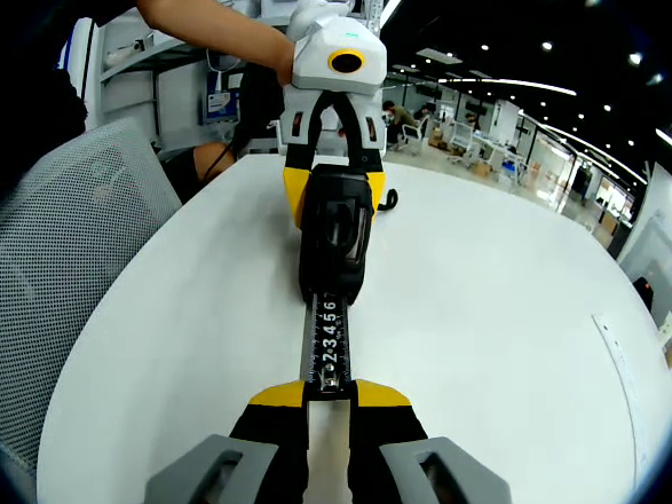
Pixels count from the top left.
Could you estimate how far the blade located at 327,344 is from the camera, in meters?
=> around 0.134 meters
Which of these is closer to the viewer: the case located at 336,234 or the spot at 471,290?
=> the case located at 336,234
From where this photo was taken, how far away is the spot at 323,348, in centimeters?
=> around 13.1 centimeters
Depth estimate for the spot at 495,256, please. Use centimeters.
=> around 26.0 centimeters
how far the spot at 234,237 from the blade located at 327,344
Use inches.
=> around 6.2 inches
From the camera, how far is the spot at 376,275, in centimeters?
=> around 20.6 centimeters
